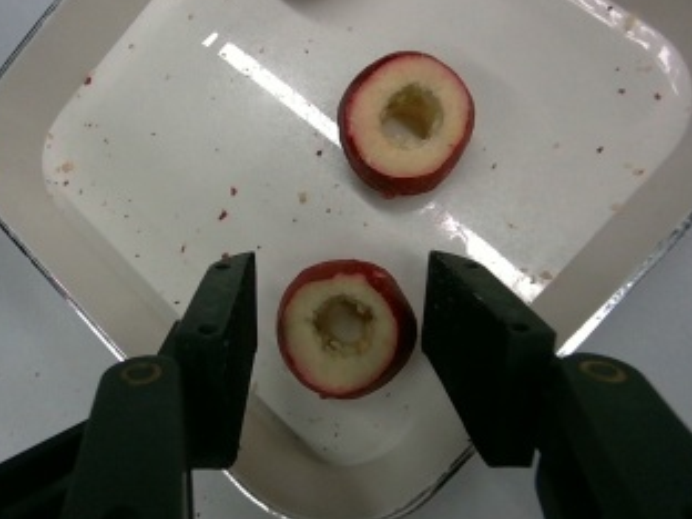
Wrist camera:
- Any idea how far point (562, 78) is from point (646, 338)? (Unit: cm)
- About 6.4 centimeters apart.
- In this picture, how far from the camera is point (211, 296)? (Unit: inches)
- Estimated at 3.2 inches.
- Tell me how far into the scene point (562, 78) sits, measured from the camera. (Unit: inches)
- Around 4.8 inches.
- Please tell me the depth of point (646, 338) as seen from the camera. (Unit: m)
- Roughly 0.117 meters.
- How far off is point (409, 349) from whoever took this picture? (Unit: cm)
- Its depth is about 10.4 centimeters.
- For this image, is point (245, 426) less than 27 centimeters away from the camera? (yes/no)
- Yes
